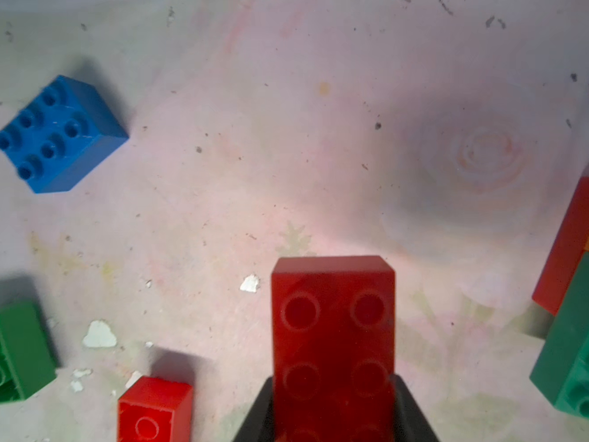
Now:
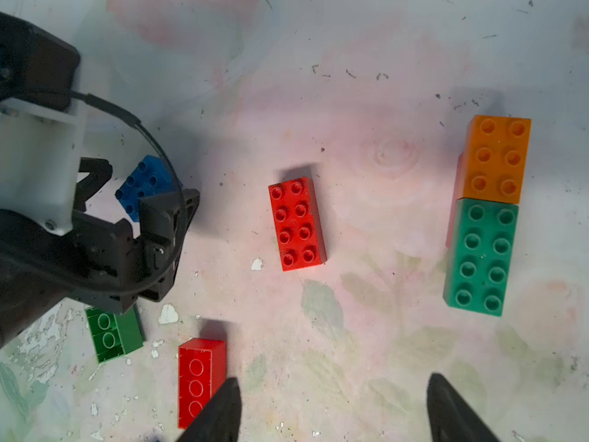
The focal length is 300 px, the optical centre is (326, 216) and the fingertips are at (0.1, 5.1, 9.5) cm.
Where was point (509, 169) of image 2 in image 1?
out of view
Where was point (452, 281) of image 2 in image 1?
[572, 377]
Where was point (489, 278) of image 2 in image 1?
out of view
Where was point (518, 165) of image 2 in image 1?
out of view
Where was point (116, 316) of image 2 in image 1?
[4, 339]
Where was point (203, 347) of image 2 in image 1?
[158, 403]
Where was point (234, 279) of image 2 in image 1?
[212, 299]
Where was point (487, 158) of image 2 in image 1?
out of view
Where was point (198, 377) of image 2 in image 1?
[149, 441]
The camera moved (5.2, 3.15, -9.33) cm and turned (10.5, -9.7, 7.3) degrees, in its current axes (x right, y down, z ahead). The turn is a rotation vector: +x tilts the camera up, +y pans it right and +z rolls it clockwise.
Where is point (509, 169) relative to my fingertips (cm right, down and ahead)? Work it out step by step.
In image 1: out of view, so can't triangulate
Estimated depth ≈ 18.1 cm
Right of the camera = (x − centre x) × depth ÷ focal length = (509 − 326) × 18.1 ÷ 300 = 11.0 cm
Down from the camera = (y − centre y) × depth ÷ focal length = (169 − 216) × 18.1 ÷ 300 = -2.8 cm
Offset = (right, down, depth) − fingertips = (11.0, -2.8, 18.1) − (0.1, 5.1, 9.5) = (10.9, -7.9, 8.6) cm
Between the fingers? no
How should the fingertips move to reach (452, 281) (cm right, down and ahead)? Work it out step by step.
In image 1: (572, 377)
Lens distortion: small
Without the rotation = (572, 377) rotated by (-10.5, 9.7, -7.3) degrees = (748, 451)
Shift in x = 748 − 452 = 296 px
Pixels from centre = 748 − 326 = 422 px
Depth = (focal length × move right − pixels from centre × move ahead) ÷ shift = (300 × 5.2 − 422 × (-9.33)) ÷ 296 = (1560 − (-3937.26)) ÷ 296 = 5497.26 ÷ 296 = 18.6 cm
Right of the camera ≈ 7.8 cm
Down from the camera ≈ 3.7 cm
Offset = (right, down, depth) − fingertips = (7.8, 3.7, 18.6) − (0.1, 5.1, 9.5) = (7.7, -1.4, 9.1) cm
Between the fingers? no
